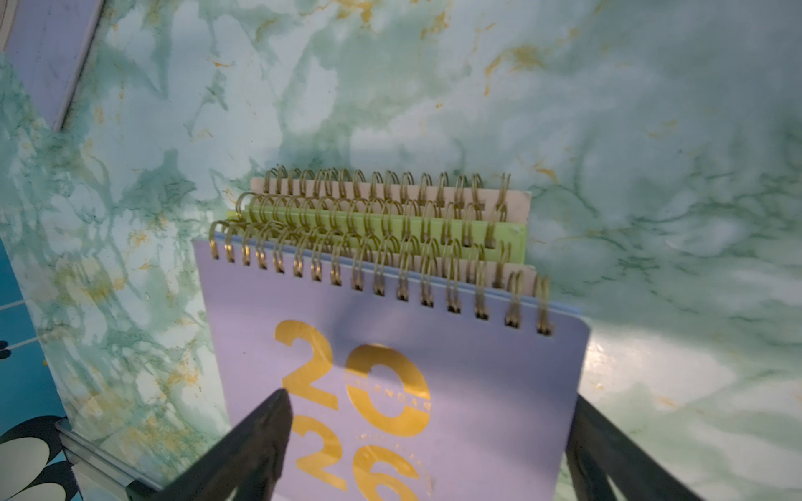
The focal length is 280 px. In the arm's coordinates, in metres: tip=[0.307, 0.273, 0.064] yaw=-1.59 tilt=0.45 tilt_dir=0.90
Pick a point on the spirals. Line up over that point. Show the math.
Spirals: at (378, 277)
Going straight down, the gripper lands at: (419, 401)
Offset right in the picture ≈ -0.013 m
Offset up in the picture ≈ 0.041 m
Picture right, in the arm's axes = (cos(yaw), sin(yaw)) = (cos(-1.59), sin(-1.59)) = (-0.019, -1.000)
Picture up, in the arm's axes = (-sin(yaw), cos(yaw)) = (1.000, -0.019)
Move = offset right · picture right + offset up · picture up = -0.013 · (-0.019, -1.000) + 0.041 · (1.000, -0.019) = (0.041, 0.012) m
Goal = tip + move = (0.307, 0.273) + (0.041, 0.012) = (0.348, 0.285) m
Distance to move = √(0.041² + 0.012²) = 0.043 m
Lined up to begin with (within 0.02 m)? 0.043 ≥ 0.02, so no
